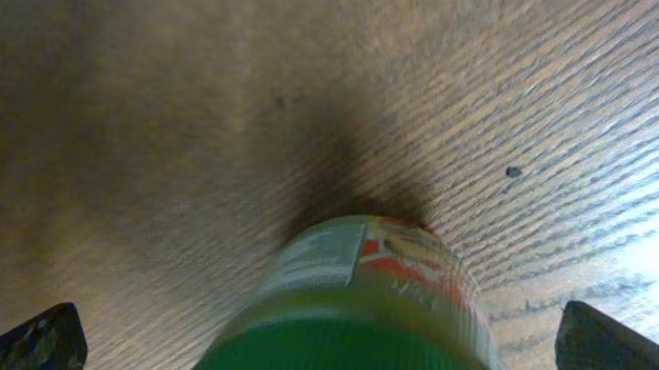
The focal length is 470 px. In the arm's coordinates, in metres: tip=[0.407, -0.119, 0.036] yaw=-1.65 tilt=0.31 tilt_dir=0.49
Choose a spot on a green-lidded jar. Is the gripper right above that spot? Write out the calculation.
Green-lidded jar: pixel (359, 337)
Going straight down, the gripper lands at: (351, 246)
Offset right in the picture ≈ 0.009 m
Offset up in the picture ≈ 0.010 m (measured parallel to the ground, though from here the point appears below the landing spot)
Picture right, in the arm's axes = (cos(yaw), sin(yaw)) = (cos(-1.65), sin(-1.65)) = (-0.079, -0.997)
Picture up, in the arm's axes = (-sin(yaw), cos(yaw)) = (0.997, -0.079)
Move = offset right × picture right + offset up × picture up = 0.009 × (-0.079, -0.997) + 0.010 × (0.997, -0.079) = (0.009, -0.010) m
Target = tip + move = (0.407, -0.119) + (0.009, -0.010) = (0.416, -0.129) m
Distance to move = √(0.009² + (-0.010)²) = 0.013 m
Lined up (within 0.02 m)? 0.013 < 0.02, so yes
